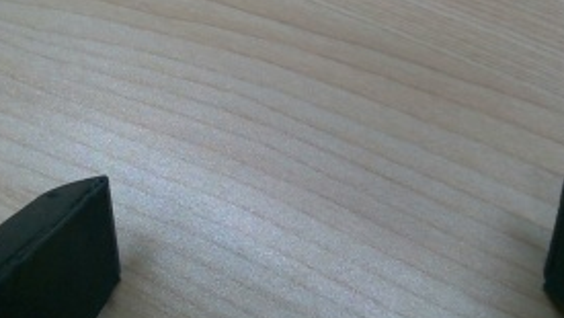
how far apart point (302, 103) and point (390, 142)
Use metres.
about 0.025 m
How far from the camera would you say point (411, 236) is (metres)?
about 0.100 m
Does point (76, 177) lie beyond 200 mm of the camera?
no
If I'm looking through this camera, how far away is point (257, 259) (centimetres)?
about 9.9 cm
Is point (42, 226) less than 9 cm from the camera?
yes
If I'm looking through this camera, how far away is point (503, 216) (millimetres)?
about 102 mm
